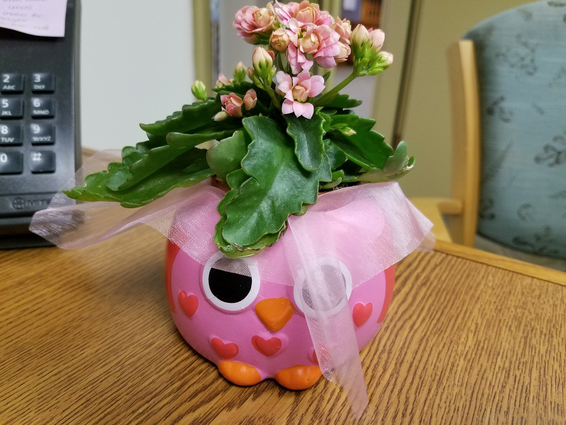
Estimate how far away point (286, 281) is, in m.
0.154
